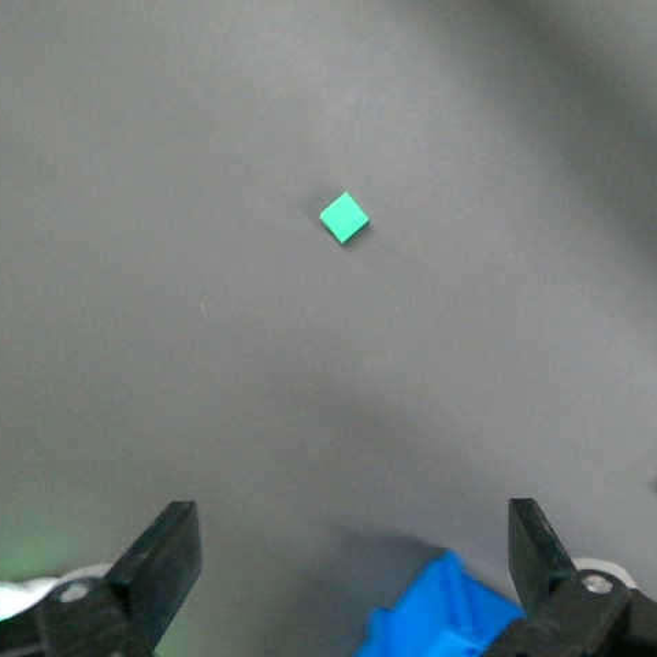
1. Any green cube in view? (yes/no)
yes
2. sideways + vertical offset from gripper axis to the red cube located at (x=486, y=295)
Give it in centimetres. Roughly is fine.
can't see any red cube
